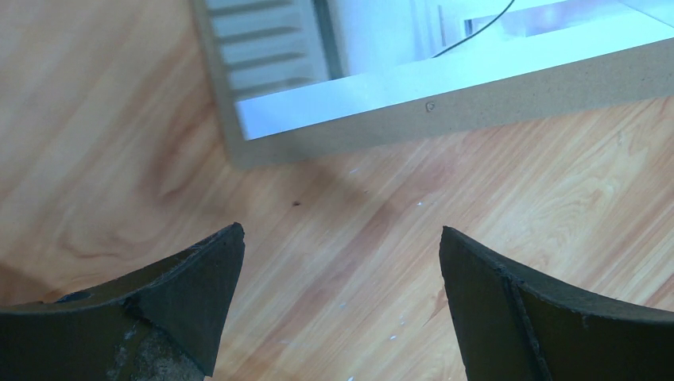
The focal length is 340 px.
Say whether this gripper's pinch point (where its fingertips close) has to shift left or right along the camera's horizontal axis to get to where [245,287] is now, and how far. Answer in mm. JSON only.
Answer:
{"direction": "left", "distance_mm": 47}

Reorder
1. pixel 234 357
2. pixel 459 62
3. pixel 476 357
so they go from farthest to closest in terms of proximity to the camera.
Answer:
1. pixel 234 357
2. pixel 459 62
3. pixel 476 357

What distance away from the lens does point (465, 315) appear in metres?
0.118

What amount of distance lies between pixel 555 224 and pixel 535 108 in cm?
7.3

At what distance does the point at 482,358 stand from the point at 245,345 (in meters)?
0.125

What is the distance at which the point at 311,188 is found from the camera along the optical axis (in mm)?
164

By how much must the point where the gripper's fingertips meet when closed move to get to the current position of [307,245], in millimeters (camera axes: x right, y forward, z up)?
(-17, 22, -9)

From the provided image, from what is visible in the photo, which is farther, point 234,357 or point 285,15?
point 234,357

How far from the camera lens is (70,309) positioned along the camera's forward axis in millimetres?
60

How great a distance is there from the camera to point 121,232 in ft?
0.494

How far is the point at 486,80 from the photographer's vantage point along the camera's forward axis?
0.164m

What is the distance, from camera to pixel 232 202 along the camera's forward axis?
157 millimetres

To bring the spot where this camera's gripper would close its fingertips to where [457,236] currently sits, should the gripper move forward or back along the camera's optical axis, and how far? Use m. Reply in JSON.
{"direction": "back", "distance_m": 0.021}

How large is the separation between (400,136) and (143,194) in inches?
4.64

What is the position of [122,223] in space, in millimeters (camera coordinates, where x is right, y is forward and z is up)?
(-97, 150, -13)

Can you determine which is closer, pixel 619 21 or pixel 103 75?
pixel 103 75

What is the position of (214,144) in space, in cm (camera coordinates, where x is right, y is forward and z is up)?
(-5.5, 14.8, 2.1)

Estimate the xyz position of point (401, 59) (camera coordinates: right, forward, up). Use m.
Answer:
(0.026, 0.152, 0.060)

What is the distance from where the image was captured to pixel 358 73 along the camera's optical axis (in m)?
0.150

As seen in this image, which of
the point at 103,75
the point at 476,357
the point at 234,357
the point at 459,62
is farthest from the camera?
the point at 234,357

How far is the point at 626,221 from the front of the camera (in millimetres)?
213

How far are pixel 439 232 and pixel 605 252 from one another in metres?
0.121

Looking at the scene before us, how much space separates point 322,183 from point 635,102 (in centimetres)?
17.8

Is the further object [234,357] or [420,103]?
[234,357]

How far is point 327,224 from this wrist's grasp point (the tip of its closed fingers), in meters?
0.022

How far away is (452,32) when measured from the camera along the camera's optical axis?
0.505 feet

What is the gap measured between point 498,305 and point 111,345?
0.091 metres
